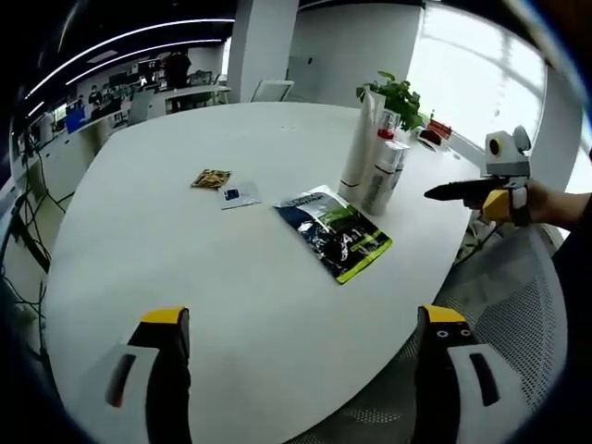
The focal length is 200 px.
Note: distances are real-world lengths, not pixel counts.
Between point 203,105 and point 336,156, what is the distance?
340.3 cm

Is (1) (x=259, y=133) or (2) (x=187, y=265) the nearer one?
(2) (x=187, y=265)

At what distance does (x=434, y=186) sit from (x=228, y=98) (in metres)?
3.143

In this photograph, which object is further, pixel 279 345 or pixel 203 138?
pixel 203 138

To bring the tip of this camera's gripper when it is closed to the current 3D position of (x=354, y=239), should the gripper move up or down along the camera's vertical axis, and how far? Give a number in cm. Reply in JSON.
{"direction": "up", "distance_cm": 2.5}

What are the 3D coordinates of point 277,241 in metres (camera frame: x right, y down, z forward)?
(-0.029, 0.026, 0.246)

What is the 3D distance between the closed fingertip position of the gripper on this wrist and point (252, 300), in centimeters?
8.1

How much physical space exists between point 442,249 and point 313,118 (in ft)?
2.431

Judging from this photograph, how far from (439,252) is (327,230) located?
209 mm

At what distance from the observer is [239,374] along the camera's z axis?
12.5 centimetres

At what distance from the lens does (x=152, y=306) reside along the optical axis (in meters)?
0.148

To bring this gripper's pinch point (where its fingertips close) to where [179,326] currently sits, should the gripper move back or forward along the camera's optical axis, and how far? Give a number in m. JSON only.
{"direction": "back", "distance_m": 0.051}

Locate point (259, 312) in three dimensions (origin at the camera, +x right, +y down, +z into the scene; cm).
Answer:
(-4.1, 9.0, 17.5)

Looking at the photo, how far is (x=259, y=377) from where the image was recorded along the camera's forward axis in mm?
126

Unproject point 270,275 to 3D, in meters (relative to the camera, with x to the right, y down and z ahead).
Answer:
(-0.033, 0.060, 0.209)

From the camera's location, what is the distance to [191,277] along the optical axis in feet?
0.612

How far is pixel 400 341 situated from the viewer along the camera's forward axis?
0.532 feet

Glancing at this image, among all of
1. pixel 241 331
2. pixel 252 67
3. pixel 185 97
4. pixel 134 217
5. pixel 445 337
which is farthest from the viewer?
pixel 185 97

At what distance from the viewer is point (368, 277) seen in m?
0.225

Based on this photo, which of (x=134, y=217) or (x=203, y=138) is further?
(x=203, y=138)

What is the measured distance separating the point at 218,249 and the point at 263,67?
2.986 m

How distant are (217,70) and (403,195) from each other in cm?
520.2

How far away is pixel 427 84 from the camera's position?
5.044ft

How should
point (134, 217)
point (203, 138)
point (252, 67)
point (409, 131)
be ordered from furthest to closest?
point (252, 67)
point (409, 131)
point (203, 138)
point (134, 217)

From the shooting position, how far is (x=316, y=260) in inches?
9.17

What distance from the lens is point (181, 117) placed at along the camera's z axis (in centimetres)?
67.9

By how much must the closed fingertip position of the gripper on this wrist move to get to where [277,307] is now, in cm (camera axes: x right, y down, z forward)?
(-2.0, 3.7, 5.8)
